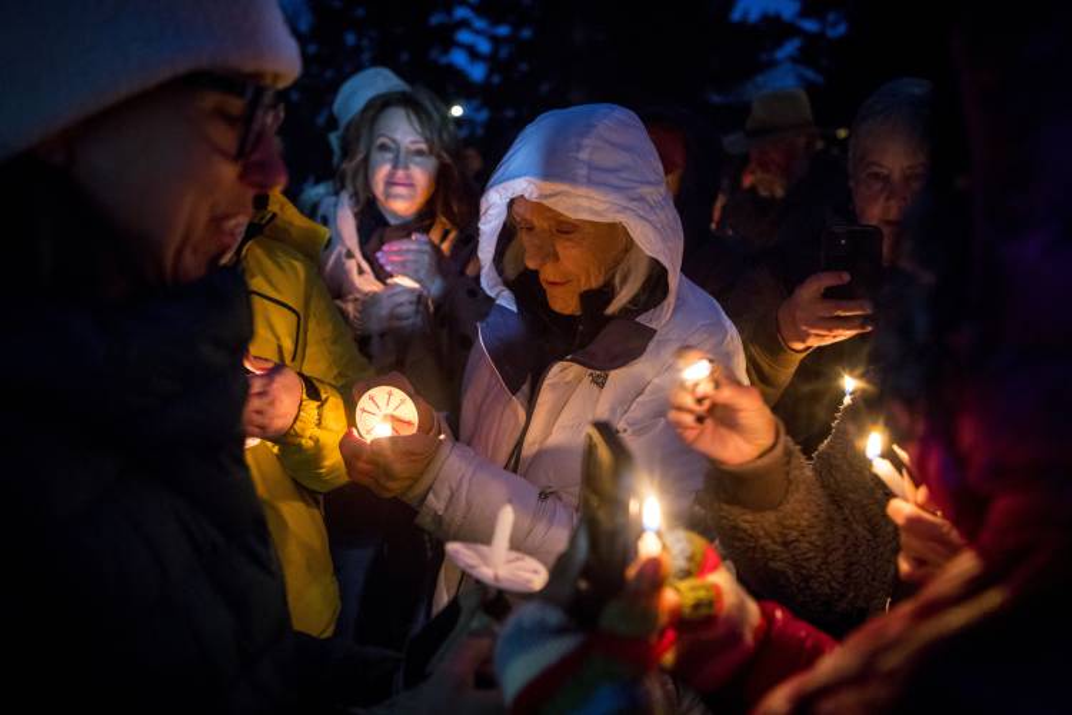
Is the candle held up high seen at (x=651, y=529) at less than 140 cm from the camera?
Yes.
What's the camera's distance to the smartphone seen at (x=854, y=259)?
147.0 cm.
Checking: how far is the point at (x=1012, y=79) from my camera right now?
68.4 cm.
Who is nearer to the camera, the point at (x=719, y=392) or the point at (x=525, y=422)?
The point at (x=719, y=392).
Which is at less depth: the point at (x=988, y=419) or the woman in white hooded coat seen at (x=563, y=341)?
The point at (x=988, y=419).
Quick check: how far is the woman in white hooded coat seen at (x=563, y=341) from the point at (x=988, y=419)?
92.1 cm.
I want to know how far the point at (x=1012, y=79) is from the candle held up high seen at (x=651, y=529).
45.1 cm.
